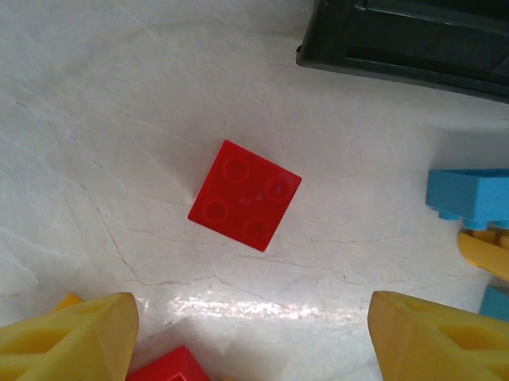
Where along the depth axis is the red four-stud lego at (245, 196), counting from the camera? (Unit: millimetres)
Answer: ~109mm
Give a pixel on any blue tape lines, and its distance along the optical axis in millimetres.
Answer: no blue tape lines in this image
